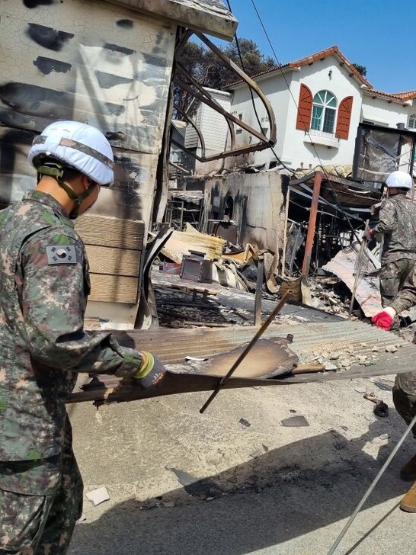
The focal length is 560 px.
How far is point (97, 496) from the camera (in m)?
3.385
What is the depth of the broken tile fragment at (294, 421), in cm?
485.9
